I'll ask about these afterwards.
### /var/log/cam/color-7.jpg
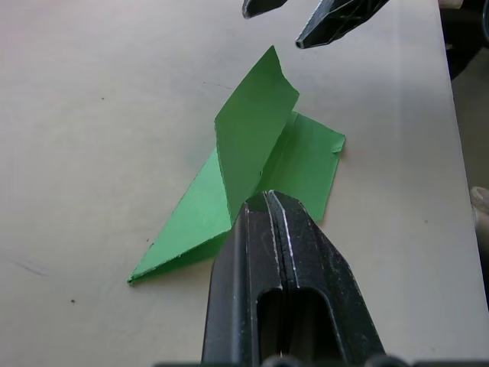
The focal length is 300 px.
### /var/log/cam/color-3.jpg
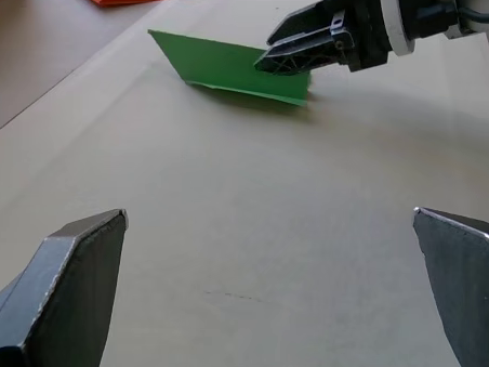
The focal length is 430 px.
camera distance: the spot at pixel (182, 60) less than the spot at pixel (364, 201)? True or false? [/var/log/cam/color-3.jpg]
false
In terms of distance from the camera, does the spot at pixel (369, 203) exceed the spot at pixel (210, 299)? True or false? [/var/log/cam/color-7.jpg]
true
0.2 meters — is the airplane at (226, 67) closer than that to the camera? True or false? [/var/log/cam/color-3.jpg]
false
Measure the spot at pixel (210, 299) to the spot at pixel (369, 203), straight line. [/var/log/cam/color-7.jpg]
~0.137 meters
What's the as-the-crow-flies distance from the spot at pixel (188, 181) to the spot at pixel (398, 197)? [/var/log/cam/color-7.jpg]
~0.126 meters
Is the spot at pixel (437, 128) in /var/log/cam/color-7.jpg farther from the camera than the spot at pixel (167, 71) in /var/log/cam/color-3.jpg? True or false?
false
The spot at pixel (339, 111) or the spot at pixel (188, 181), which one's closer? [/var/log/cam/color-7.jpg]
the spot at pixel (188, 181)
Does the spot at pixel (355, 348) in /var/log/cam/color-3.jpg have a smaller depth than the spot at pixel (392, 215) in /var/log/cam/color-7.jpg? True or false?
false
